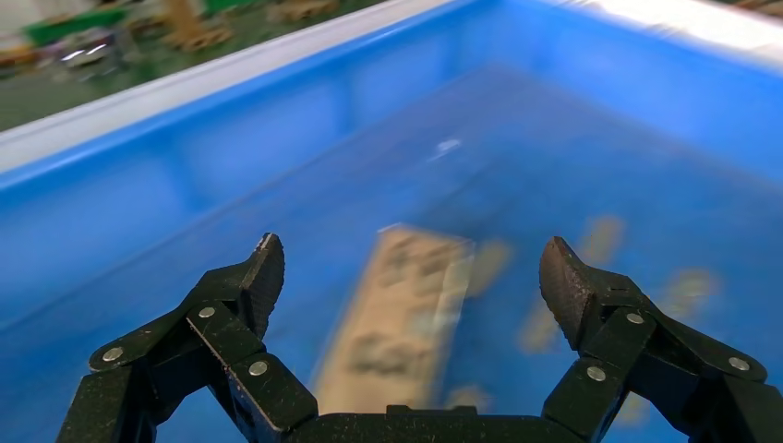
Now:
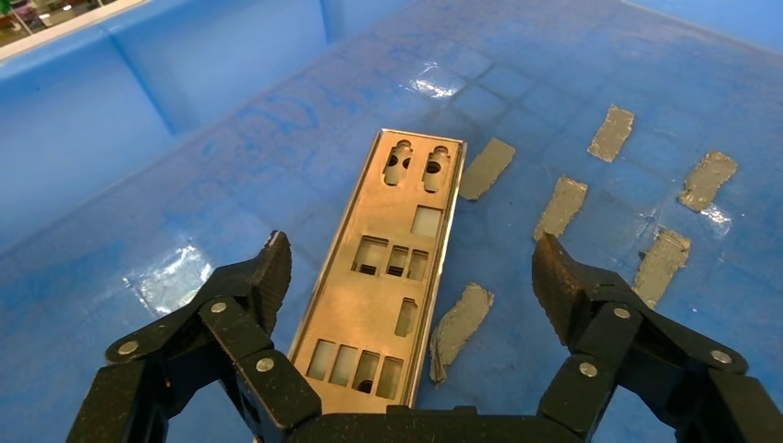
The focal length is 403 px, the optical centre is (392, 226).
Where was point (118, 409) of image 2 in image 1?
on the gripper
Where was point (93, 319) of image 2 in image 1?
hidden
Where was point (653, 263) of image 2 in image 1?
hidden
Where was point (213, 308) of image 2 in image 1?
on the gripper
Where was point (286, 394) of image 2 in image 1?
on the gripper
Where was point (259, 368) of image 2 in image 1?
on the gripper
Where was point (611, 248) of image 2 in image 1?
hidden
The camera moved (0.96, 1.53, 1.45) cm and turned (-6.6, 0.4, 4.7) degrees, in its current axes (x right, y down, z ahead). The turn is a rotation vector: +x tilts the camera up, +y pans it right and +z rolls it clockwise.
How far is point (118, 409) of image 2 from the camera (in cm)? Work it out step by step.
In image 1: it moves with the camera, so can't triangulate
Estimated depth ~ 7.8 cm
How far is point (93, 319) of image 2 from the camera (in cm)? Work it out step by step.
In image 1: hidden, so can't triangulate
Estimated depth ~ 21.3 cm
